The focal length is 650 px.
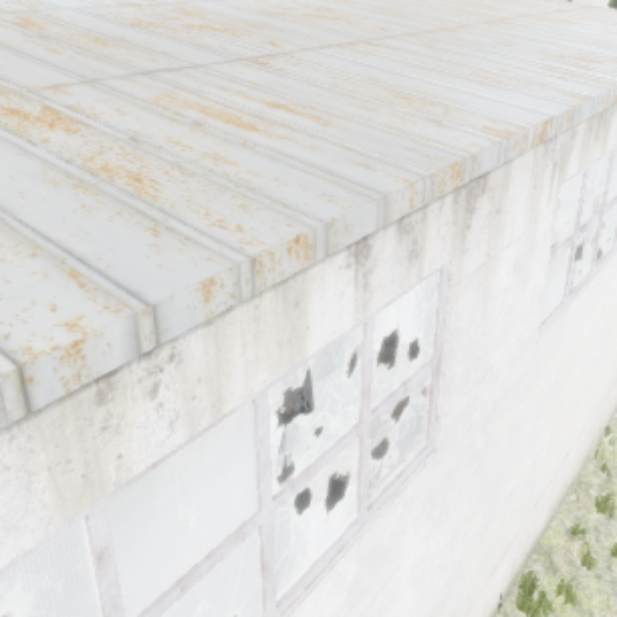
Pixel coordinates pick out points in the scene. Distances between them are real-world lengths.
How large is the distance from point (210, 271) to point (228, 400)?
3.85 ft

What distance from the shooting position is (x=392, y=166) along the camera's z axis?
3.80 meters

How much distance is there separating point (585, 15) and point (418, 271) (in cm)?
894

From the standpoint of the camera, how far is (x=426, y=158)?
13.0 feet

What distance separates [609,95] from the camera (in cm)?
603

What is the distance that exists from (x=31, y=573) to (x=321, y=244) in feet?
33.8

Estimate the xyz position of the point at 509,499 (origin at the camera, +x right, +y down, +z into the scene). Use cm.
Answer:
(276, 253, 908)

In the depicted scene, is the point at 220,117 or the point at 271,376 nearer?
the point at 271,376

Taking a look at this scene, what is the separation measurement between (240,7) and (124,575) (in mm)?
8956

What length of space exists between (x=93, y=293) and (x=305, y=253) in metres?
1.00

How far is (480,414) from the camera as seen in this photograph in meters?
7.08

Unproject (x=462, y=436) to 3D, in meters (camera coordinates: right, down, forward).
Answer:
(1.61, 1.28, 6.83)

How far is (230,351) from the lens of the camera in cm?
352

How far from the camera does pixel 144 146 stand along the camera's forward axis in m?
3.77

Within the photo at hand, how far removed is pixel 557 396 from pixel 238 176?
7616 mm

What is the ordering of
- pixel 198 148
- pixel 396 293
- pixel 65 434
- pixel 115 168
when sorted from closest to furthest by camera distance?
pixel 65 434, pixel 115 168, pixel 198 148, pixel 396 293

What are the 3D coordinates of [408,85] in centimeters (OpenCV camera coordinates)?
(89, -199, 548)

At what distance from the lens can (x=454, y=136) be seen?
173 inches

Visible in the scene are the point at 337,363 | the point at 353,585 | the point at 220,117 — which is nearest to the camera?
the point at 220,117

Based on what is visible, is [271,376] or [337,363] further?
[337,363]

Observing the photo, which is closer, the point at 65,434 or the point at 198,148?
the point at 65,434

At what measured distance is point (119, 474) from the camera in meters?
3.21

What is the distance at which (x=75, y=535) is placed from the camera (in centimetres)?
1189
